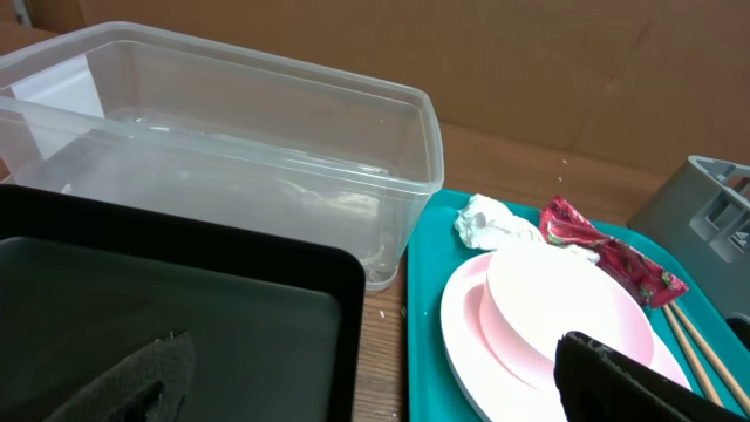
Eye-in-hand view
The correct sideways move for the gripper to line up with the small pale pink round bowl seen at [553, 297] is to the right.
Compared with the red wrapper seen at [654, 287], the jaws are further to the left in the image.
